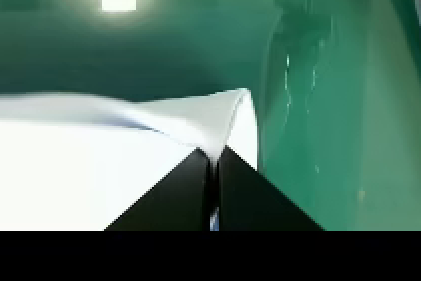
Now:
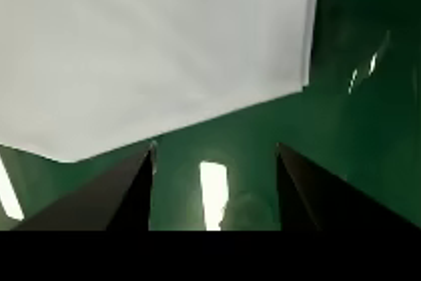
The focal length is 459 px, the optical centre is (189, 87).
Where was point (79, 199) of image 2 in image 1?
on the gripper
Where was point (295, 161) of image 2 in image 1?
on the gripper
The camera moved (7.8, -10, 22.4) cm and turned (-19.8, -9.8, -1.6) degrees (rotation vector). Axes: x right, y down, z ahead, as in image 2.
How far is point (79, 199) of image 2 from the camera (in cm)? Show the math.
Match in image 1: it moves with the camera, so can't triangulate
Estimated depth ≈ 11.9 cm
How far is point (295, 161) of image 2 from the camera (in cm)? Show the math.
Match in image 1: it moves with the camera, so can't triangulate
Estimated depth ≈ 14.4 cm
